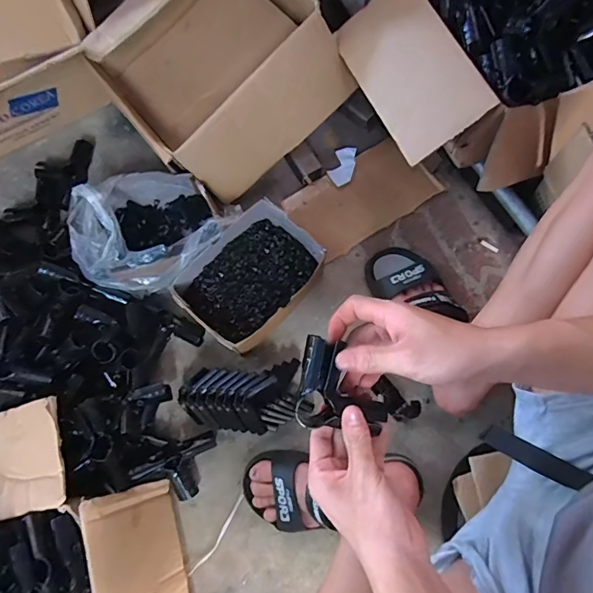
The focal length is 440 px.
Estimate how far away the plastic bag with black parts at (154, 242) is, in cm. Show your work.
Endpoints: (67, 214), (239, 214)
Physical span ≈ 27.7 cm
Span in the image = 239 − 67 = 172 px
Depth = focal length × physical span ÷ span in the image = 440 × 27.7 ÷ 172 = 70.9 cm
